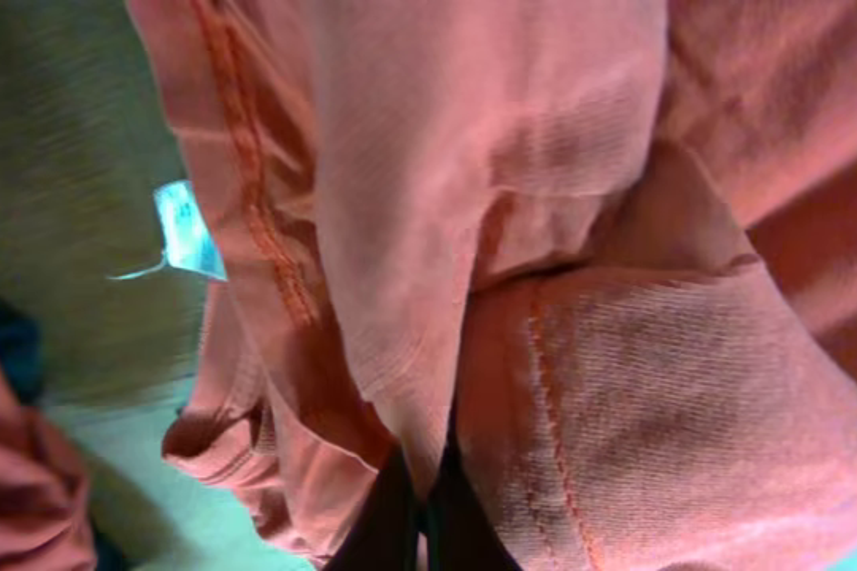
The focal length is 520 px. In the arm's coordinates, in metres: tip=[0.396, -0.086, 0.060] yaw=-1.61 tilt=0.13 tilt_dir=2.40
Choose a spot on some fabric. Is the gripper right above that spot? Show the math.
Fabric: at (492, 260)
Where the gripper would land: (448, 274)
Offset right in the image ≈ 0.011 m
Offset up in the image ≈ 0.027 m
Image right, in the arm's axes = (cos(yaw), sin(yaw)) = (cos(-1.61), sin(-1.61)) = (-0.039, -0.999)
Image up, in the arm's axes = (-sin(yaw), cos(yaw)) = (0.999, -0.039)
Move = offset right × image right + offset up × image up = 0.011 × (-0.039, -0.999) + 0.027 × (0.999, -0.039) = (0.027, -0.012) m
Goal = tip + move = (0.396, -0.086) + (0.027, -0.012) = (0.423, -0.098) m
Length of the move = √(0.027² + (-0.012)²) = 0.030 m
Lined up (within 0.02 m)? 0.030 ≥ 0.02, so no
